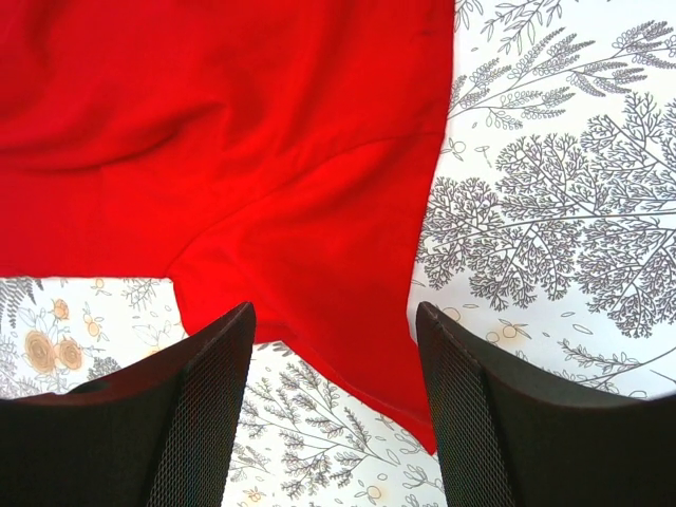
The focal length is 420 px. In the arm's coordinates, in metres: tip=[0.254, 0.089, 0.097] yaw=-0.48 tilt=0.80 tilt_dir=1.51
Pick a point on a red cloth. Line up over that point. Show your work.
Red cloth: pixel (238, 150)
Going straight down, the gripper lands at: (397, 270)
Gap right in the picture ≈ -0.092 m
Gap up in the picture ≈ 0.066 m
Picture right, in the arm's axes = (cos(yaw), sin(yaw)) = (cos(-0.48), sin(-0.48)) = (0.887, -0.462)
Picture up, in the arm's axes = (-sin(yaw), cos(yaw)) = (0.462, 0.887)
Move = gap right · picture right + gap up · picture up = -0.092 · (0.887, -0.462) + 0.066 · (0.462, 0.887) = (-0.051, 0.101) m
Goal = tip + move = (0.254, 0.089) + (-0.051, 0.101) = (0.203, 0.190) m
Length of the move = √((-0.051)² + 0.101²) = 0.113 m
Already lined up (within 0.02 m)? 0.113 ≥ 0.02, so no
